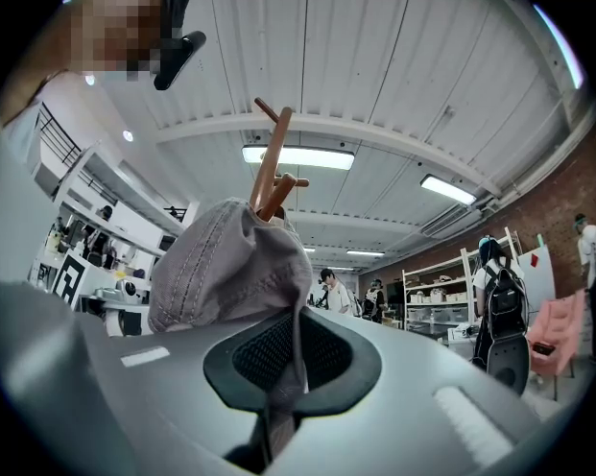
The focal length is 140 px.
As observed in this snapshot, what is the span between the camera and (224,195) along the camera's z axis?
110.11 inches

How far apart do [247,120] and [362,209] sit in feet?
8.408

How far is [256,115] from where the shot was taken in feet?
4.044

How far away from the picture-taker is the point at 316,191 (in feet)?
8.148

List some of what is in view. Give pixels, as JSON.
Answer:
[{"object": "cloth", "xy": [274, 406]}]

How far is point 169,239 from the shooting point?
3.898 m

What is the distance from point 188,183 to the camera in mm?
2354

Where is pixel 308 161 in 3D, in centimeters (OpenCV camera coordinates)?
(11.6, -82.6, 146.0)

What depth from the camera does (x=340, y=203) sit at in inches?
108.24

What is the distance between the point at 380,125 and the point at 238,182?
2.329 meters

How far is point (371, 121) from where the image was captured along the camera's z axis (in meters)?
1.231

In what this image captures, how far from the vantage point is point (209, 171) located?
2.144 metres

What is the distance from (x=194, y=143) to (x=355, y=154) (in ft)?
7.448

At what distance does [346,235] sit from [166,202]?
517.1cm

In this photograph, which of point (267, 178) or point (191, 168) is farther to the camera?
point (191, 168)

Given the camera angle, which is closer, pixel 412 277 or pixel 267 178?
pixel 267 178

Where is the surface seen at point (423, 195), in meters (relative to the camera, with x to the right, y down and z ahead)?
(2.315, -0.782, 2.130)

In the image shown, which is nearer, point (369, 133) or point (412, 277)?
point (369, 133)
